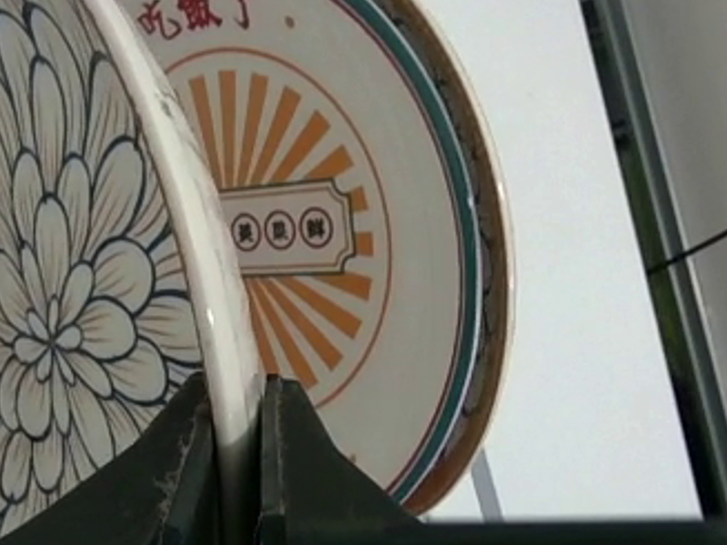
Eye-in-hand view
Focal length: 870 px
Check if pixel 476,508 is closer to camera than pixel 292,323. No
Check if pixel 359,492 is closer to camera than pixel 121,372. Yes
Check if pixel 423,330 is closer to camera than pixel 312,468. No
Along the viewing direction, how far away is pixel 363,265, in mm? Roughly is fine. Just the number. 261
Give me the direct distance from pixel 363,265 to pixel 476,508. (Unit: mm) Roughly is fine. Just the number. 289
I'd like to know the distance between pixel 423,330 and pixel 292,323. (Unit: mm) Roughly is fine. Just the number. 53
